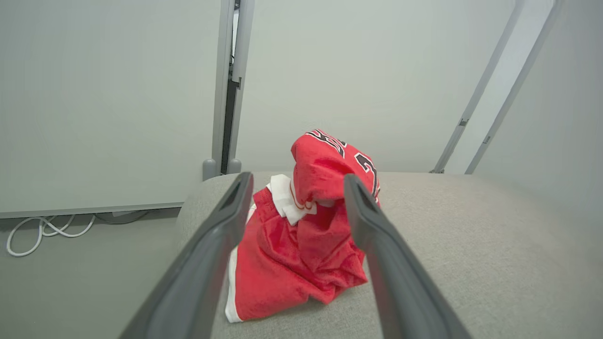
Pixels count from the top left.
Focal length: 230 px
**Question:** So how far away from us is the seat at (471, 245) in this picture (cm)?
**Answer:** 38.6

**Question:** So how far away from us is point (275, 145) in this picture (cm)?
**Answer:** 79.5

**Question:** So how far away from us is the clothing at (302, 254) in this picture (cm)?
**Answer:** 21.8

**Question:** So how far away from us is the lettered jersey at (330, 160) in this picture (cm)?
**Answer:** 21.4

